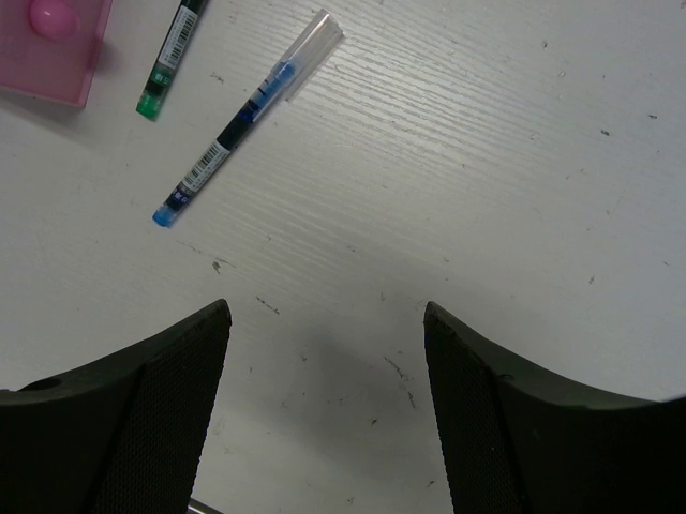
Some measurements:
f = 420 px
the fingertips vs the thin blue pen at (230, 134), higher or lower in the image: lower
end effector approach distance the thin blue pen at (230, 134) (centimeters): 10.7
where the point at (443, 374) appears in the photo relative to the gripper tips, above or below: below
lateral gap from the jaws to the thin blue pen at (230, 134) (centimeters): left by 5.3
